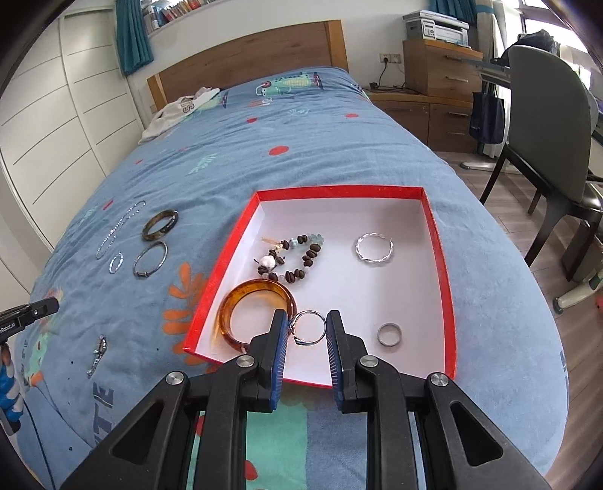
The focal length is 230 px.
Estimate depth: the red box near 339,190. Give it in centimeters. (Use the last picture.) 25.7 centimeters
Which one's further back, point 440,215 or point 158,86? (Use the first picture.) point 158,86
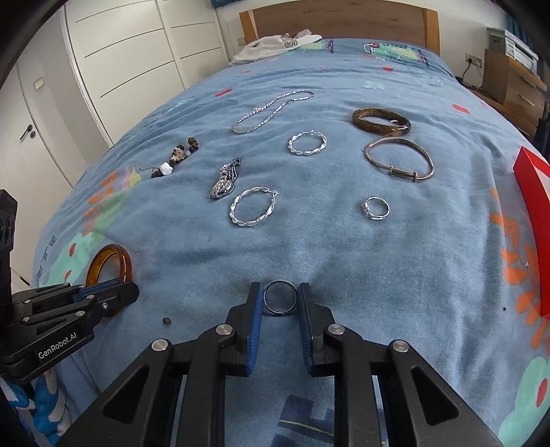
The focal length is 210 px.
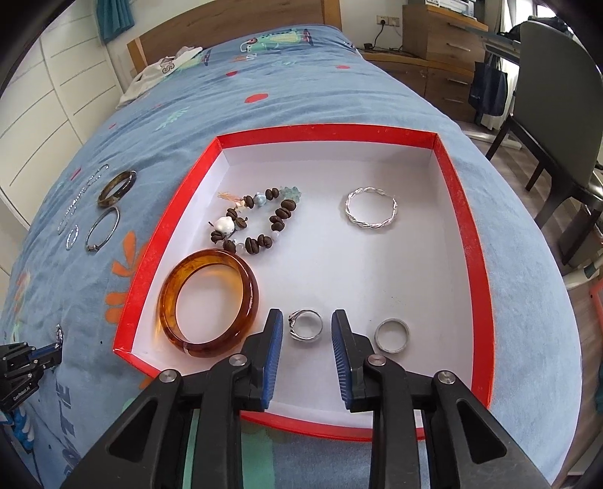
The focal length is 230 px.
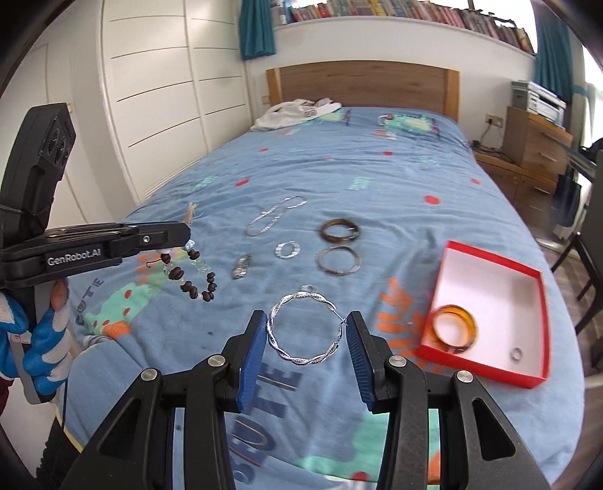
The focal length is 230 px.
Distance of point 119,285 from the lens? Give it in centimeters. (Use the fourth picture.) 40.7 centimeters
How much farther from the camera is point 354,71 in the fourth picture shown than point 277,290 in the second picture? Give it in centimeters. 121.0 centimeters
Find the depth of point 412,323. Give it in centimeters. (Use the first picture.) 17.6 centimeters
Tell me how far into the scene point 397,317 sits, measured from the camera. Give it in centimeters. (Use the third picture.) 12.5 centimeters
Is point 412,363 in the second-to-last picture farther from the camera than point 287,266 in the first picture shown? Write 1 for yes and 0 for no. 0
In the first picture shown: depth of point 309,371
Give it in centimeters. 17.0 centimeters
